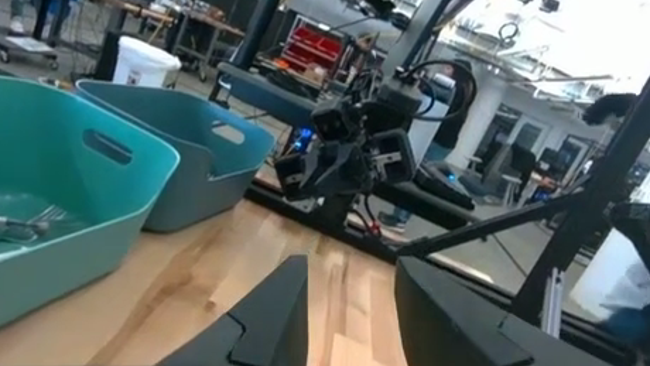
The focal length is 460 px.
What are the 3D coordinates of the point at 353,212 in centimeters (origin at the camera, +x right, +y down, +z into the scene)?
(4.8, 5.0, 77.5)

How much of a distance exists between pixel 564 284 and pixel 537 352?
0.78 meters

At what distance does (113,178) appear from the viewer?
46.8 centimetres

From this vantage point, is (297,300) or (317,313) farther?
(317,313)

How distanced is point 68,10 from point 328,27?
2.81 metres

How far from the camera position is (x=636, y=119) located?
2.235 feet

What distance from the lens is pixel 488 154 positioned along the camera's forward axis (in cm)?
549.2

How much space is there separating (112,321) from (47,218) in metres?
0.15

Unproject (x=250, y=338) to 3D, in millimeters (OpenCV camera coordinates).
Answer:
(-11, 22, 65)

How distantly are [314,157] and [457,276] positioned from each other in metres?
0.36

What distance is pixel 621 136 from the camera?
0.69m

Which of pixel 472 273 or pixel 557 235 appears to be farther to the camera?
pixel 472 273

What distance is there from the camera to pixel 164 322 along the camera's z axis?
0.38 m

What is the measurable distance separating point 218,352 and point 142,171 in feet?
1.41

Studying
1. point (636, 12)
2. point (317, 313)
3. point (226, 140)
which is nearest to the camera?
point (317, 313)

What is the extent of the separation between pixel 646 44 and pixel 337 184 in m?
5.73

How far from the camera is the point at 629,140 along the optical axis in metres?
0.69

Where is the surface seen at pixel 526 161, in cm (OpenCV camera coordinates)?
(233.6, -24.4, 537.7)

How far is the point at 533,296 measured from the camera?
2.482 ft

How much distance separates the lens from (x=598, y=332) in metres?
0.79

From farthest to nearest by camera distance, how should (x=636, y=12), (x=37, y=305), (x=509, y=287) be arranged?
(x=636, y=12) > (x=509, y=287) > (x=37, y=305)

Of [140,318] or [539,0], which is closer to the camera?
[140,318]

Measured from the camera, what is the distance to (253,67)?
4.089 feet
